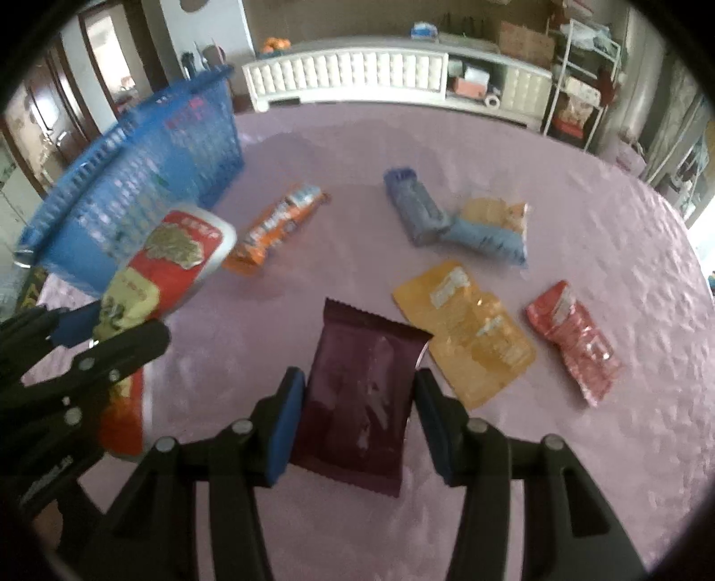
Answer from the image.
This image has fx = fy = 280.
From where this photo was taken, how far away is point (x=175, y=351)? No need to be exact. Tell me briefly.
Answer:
It's roughly 0.17 m from the lens.
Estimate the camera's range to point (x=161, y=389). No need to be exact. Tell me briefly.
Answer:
Estimated at 0.16 m.
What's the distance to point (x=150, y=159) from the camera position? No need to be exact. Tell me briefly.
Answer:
I'd say 0.13 m.
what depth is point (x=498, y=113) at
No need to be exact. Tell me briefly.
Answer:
Looks like 1.10 m.
